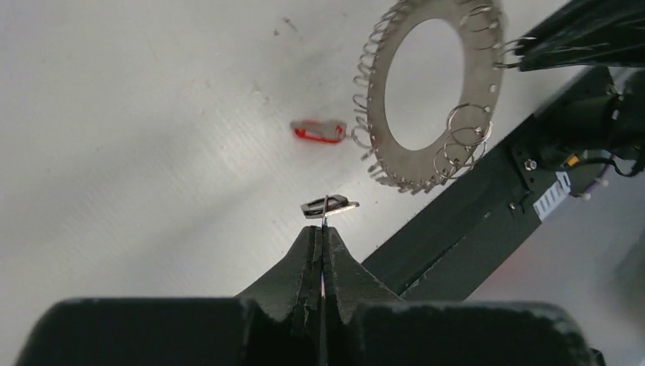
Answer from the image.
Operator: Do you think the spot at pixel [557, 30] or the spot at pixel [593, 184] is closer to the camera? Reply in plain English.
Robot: Of the spot at pixel [557, 30] and the spot at pixel [593, 184], the one in front from the camera's view is the spot at pixel [557, 30].
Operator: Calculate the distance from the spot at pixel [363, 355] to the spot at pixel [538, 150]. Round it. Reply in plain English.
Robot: The vector from the spot at pixel [363, 355] to the spot at pixel [538, 150] has a length of 48 centimeters.
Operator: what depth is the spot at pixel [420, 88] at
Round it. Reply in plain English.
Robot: The spot at pixel [420, 88] lies at roughly 38 centimeters from the camera.
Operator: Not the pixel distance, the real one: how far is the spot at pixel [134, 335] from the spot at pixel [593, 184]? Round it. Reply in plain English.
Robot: The estimated distance from the spot at pixel [593, 184] to the spot at pixel [134, 335] is 59 centimeters.
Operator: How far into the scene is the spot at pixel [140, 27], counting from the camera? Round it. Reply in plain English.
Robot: In this image, the depth of the spot at pixel [140, 27] is roughly 29 centimeters.
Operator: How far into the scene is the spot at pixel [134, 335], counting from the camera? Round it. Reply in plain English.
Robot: The spot at pixel [134, 335] is at a depth of 3 centimeters.
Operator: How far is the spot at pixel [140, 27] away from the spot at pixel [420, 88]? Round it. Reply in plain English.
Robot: The 3D distance between the spot at pixel [140, 27] and the spot at pixel [420, 88] comes to 26 centimeters.
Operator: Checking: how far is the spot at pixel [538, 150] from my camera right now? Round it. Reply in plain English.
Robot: The spot at pixel [538, 150] appears at a camera distance of 43 centimeters.
